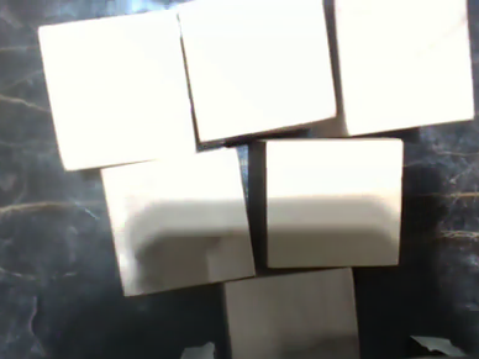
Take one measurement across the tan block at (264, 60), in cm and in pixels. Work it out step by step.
True size ≈ 4.9 cm
Endpoints: (189, 73), (328, 51)
Size in the image = √((328 − 189)² + (73 − 51)²) = 141 px
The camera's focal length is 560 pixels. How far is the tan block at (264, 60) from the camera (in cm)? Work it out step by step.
Depth = focal length × true size ÷ size in the image = 560 × 4.9 ÷ 141 = 19.5 cm
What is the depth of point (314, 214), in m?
0.206
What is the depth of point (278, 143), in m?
0.201
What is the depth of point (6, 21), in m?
0.237
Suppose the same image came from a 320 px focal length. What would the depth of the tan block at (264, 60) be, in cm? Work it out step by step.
Depth = focal length × true size ÷ size in the image = 320 × 4.9 ÷ 141 = 11.1 cm
